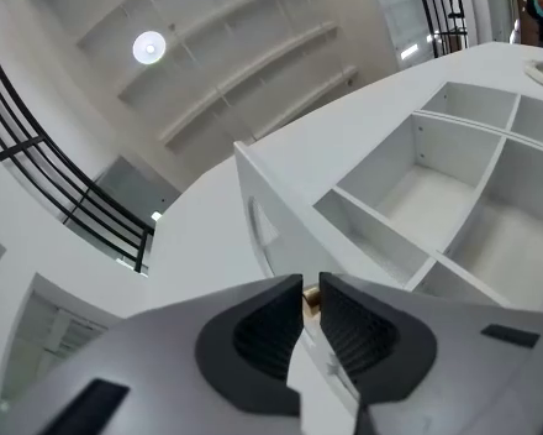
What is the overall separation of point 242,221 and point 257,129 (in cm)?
355.3

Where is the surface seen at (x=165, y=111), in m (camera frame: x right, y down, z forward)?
(-2.166, -1.961, 3.165)

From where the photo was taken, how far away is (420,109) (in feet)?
1.420

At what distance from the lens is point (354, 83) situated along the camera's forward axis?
389.3 cm

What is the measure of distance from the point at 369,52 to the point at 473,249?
17.271 ft

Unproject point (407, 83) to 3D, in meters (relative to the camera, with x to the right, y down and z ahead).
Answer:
(0.969, -0.964, 0.898)

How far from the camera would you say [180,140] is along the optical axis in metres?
3.615

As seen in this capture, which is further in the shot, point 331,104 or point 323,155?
point 331,104

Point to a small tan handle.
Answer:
[311, 298]

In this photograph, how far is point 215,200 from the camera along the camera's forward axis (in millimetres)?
1446

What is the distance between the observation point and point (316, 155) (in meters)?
1.028

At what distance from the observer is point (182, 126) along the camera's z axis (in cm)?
341.8

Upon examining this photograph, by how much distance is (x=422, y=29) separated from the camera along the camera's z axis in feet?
7.324

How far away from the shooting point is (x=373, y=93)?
1071 millimetres

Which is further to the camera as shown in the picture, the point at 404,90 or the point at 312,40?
the point at 312,40

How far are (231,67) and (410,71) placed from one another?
342.1 centimetres

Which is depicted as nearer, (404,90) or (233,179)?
(404,90)

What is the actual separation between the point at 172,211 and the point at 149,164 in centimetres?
148.0
